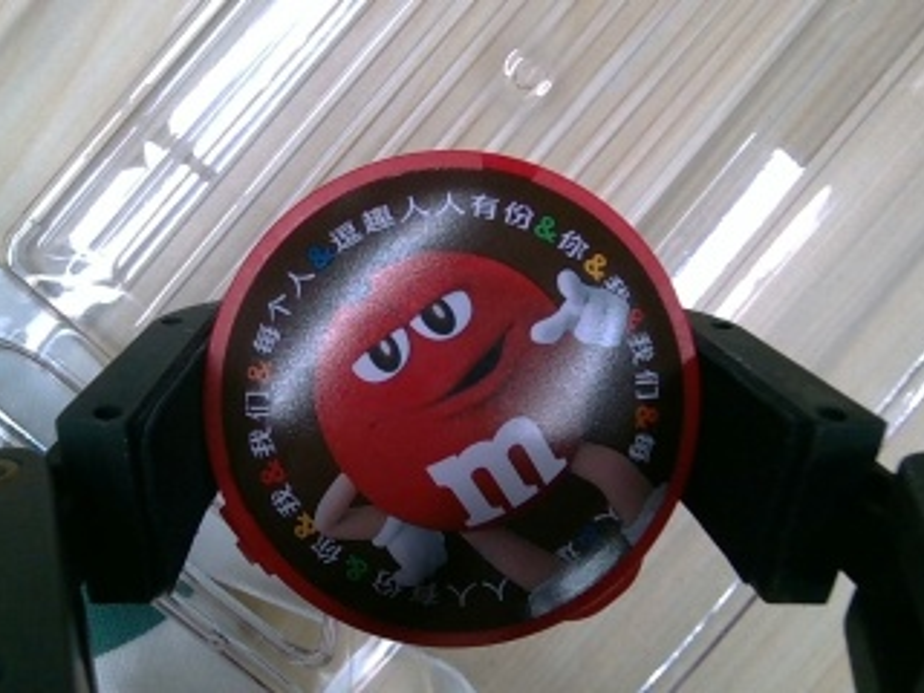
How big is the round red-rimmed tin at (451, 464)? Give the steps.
Actual size ≈ 6.5 cm
Edges: (451, 151), (451, 645)
Size in the image = 645 - 151 = 494 px
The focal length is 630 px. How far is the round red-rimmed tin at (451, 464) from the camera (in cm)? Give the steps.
Depth = focal length * actual size / size in the image = 630 * 6.5 / 494 = 8.3 cm
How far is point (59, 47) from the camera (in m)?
0.163
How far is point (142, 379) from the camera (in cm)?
7.7
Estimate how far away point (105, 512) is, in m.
0.070
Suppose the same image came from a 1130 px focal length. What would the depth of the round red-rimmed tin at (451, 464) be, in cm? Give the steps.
Depth = focal length * actual size / size in the image = 1130 * 6.5 / 494 = 14.9 cm
